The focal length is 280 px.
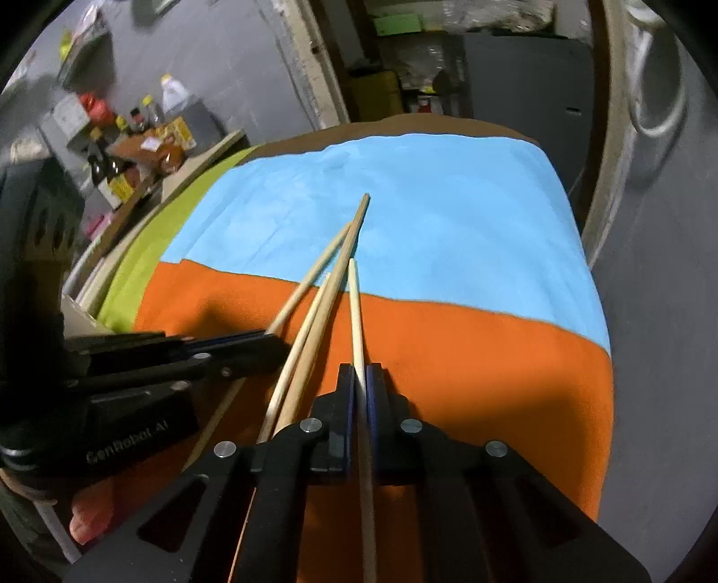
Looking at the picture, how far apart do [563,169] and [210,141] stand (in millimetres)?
1171

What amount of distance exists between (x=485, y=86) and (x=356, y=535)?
100.4cm

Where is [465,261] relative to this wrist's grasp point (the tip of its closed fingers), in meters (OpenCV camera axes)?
(0.056, -0.057, 0.007)

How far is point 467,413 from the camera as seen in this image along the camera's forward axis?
9.8cm

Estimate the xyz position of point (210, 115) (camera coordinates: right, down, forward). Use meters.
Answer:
(-0.358, -0.453, 0.496)

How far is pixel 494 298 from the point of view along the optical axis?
120 mm

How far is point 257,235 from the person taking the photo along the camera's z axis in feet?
0.653

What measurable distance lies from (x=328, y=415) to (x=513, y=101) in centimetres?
99.8

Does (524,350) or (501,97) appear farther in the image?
(501,97)

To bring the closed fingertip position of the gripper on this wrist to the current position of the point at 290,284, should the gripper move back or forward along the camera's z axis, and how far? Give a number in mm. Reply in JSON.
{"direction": "forward", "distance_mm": 34}

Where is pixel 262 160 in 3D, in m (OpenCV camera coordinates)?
(-0.110, -0.163, 0.281)

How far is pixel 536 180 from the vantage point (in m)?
0.157

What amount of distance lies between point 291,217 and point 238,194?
89 mm

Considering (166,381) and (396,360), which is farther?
(396,360)

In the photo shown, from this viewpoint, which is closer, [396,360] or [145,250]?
[396,360]

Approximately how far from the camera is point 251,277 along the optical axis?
17.8 cm

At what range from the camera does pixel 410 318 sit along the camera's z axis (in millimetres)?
129

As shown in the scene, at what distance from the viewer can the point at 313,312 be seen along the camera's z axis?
14.4 cm

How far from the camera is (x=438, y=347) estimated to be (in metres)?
0.117

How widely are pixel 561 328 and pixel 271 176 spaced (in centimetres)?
26.2

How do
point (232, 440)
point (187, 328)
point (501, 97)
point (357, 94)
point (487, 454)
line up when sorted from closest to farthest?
point (487, 454), point (232, 440), point (187, 328), point (501, 97), point (357, 94)

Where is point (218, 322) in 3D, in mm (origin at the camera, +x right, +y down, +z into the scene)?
(-90, 15, 164)

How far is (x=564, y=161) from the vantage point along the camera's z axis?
2.340 ft

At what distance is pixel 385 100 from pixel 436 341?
1.563m

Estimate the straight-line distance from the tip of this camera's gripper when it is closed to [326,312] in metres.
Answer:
0.036

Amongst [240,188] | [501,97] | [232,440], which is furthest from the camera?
[501,97]

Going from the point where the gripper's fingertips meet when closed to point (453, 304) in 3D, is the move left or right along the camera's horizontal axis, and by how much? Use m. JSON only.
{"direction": "right", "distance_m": 0.045}
